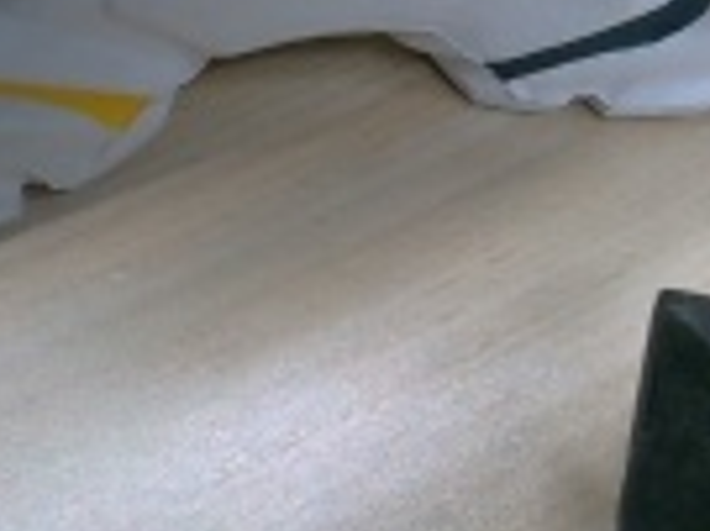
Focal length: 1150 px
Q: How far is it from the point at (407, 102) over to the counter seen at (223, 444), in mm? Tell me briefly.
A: Somewhere around 45 mm.
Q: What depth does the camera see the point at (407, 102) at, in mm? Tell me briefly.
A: Estimated at 130 mm.
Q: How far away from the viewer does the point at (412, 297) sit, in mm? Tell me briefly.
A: Approximately 118 mm.
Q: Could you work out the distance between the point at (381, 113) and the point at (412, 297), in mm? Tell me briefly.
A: Around 22 mm.
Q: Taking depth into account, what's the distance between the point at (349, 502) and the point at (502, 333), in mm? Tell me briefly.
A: Approximately 24 mm.
